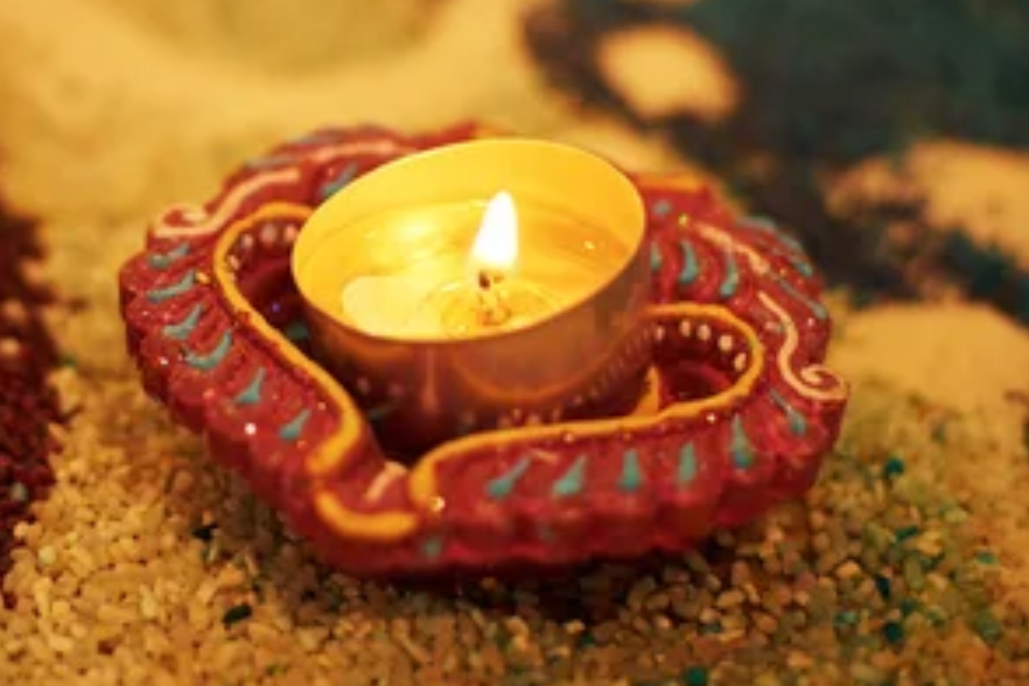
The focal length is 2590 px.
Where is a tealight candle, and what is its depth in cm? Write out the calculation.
Location: (481, 288)
Endpoints: (302, 299), (638, 278)
Apparent size = √((638 - 302)² + (299 - 278)²) = 337 px
Real size ≈ 3.8 cm
Depth = focal length × real size / apparent size = 2590 × 3.8 / 337 = 29.2 cm
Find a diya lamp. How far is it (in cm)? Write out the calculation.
Location: (484, 351)
Endpoints: (120, 302), (841, 393)
Apparent size = √((841 - 120)² + (393 - 302)²) = 727 px
Real size ≈ 8.0 cm
Depth = focal length × real size / apparent size = 2590 × 8.0 / 727 = 28.5 cm
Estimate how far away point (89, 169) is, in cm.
36.3
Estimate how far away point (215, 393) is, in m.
0.280
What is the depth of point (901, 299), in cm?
33.9
